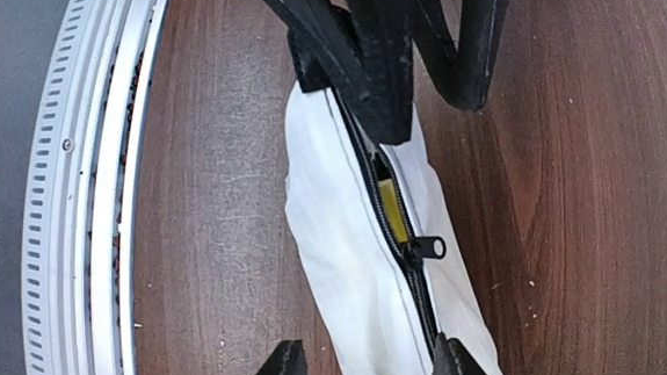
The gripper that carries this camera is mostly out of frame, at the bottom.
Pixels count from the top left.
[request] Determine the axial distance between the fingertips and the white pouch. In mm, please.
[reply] 29 millimetres
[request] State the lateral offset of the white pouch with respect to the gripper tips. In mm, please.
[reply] right by 6 millimetres
